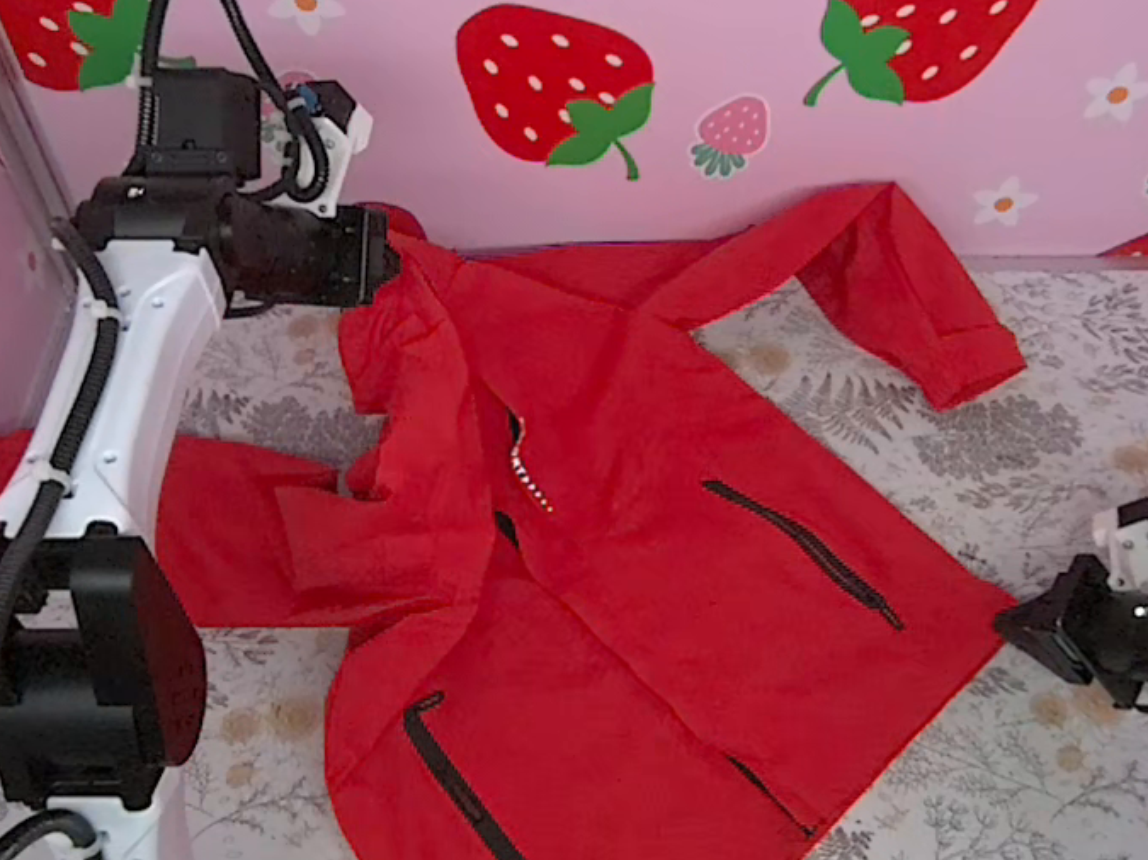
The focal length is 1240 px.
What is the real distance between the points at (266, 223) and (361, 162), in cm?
10.3
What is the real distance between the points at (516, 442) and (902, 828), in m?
0.425
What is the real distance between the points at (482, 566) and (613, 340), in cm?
27.4
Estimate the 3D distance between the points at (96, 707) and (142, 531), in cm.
7.8
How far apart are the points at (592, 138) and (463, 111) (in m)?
0.122
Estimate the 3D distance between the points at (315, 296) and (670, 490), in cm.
37.9
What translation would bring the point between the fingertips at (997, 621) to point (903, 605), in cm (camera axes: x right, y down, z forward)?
-6.5, -0.6, 3.1
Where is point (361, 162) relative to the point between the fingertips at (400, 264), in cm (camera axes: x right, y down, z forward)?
-1.5, -6.2, -7.0
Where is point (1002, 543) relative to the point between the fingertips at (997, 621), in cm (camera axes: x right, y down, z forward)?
2.9, -5.0, 7.8
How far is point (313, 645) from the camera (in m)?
0.973
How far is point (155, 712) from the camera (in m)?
0.536
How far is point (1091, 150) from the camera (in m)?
1.167
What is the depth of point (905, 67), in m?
1.104
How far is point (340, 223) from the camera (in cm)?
80.6
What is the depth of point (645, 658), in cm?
95.0
